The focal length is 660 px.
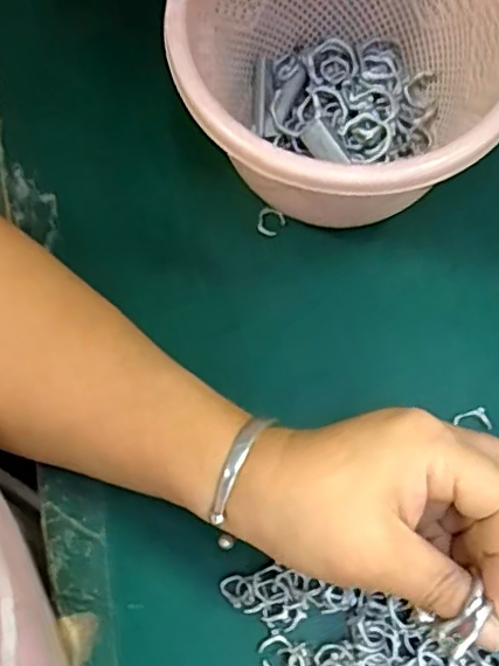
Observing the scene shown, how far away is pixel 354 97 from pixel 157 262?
13.3 centimetres

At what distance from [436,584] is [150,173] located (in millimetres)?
259

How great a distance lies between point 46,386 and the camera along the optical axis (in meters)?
0.254

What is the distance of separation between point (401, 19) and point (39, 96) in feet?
0.655

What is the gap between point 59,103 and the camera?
394mm

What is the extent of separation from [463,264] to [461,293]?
1.5cm

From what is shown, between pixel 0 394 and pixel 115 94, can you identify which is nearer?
pixel 0 394

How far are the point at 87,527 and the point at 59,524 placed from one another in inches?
0.52

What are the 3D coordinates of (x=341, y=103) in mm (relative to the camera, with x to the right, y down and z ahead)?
(48, -117, 356)

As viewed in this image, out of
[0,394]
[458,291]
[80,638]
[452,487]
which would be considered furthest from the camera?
[458,291]

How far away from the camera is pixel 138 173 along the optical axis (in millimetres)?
375

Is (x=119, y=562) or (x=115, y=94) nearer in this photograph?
(x=119, y=562)

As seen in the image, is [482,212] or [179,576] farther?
[482,212]

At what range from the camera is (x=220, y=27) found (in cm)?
32.3

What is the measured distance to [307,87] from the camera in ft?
1.159

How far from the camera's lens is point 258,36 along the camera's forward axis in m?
0.353

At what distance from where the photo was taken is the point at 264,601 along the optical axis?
28.2 cm

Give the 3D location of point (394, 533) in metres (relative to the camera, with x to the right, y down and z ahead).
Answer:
(0.050, 0.069, 0.218)

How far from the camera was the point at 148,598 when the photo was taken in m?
0.289

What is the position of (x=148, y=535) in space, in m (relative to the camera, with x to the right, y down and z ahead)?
(-0.047, 0.095, 0.298)

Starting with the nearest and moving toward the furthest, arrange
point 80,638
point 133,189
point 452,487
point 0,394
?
point 452,487, point 0,394, point 80,638, point 133,189

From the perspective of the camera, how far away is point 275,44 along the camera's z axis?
36.1 cm

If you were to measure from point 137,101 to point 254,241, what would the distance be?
11.2 cm
